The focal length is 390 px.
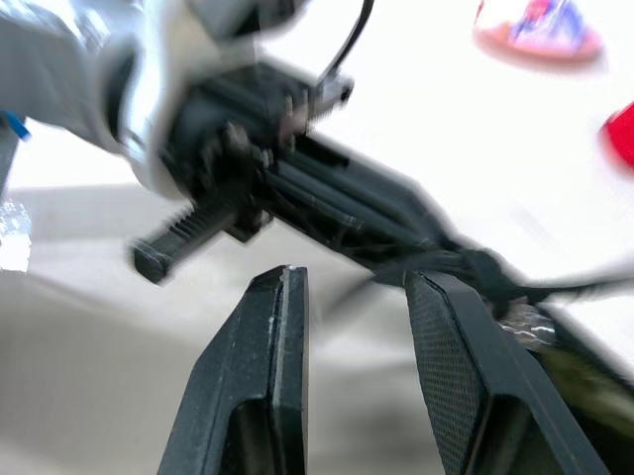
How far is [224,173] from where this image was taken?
126 mm

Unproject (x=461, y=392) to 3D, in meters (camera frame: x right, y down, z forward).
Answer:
(0.025, 0.026, 0.065)

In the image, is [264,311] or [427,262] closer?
[264,311]

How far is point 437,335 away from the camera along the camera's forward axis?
0.252 feet

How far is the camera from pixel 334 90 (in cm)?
14.1

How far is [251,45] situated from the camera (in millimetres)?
132

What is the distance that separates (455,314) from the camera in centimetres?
7.2

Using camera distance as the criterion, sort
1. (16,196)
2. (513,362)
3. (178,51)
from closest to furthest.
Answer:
(513,362), (178,51), (16,196)

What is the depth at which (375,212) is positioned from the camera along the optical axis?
0.121 metres

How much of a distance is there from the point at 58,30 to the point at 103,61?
1.5 cm

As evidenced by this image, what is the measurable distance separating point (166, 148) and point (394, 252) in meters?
0.078

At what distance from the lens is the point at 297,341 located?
0.067 meters

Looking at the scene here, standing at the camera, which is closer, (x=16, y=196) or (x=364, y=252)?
(x=364, y=252)

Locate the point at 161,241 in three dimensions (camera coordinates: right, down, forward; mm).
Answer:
(-44, 1, 114)

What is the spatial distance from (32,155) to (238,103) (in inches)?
10.60

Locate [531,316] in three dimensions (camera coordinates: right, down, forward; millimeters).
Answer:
(59, 21, 104)

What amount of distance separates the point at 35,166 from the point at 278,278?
0.295m

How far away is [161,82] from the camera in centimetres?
11.1

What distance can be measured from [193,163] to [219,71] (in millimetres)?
30

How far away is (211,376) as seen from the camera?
6.3cm

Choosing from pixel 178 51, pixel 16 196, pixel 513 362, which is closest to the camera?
pixel 513 362

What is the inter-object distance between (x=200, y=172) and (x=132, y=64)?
1.69 inches

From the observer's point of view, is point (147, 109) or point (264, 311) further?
point (147, 109)
